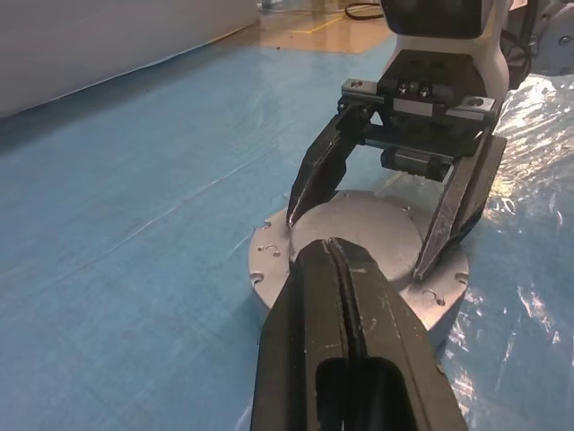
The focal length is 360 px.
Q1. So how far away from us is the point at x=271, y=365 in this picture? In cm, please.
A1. 6.0 cm

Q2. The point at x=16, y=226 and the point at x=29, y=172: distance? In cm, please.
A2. 10.0 cm

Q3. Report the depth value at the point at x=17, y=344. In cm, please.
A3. 19.5 cm

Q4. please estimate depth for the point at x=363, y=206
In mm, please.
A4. 165 mm

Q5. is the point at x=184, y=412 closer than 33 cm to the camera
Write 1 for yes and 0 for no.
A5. 1

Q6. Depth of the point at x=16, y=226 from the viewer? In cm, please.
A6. 28.5 cm

